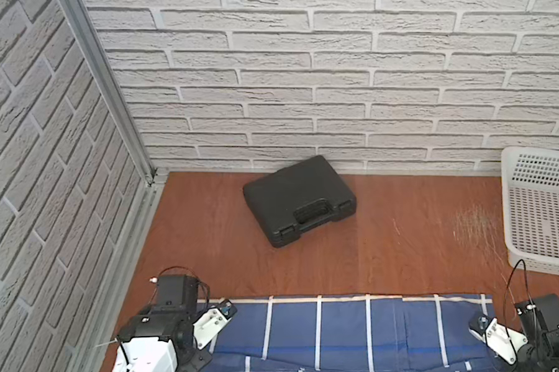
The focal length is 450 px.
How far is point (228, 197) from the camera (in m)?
1.17
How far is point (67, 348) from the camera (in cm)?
91.9
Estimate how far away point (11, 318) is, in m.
0.75
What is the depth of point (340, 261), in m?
1.05
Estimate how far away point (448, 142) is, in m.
1.20
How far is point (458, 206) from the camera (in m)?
1.17
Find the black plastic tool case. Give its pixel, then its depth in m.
(297, 198), 1.132 m
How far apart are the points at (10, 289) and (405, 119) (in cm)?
89.5
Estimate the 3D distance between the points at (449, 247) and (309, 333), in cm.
39.6
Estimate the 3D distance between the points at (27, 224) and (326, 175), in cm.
65.1
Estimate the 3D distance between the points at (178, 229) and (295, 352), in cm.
44.5
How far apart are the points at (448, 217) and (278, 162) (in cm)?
48.2
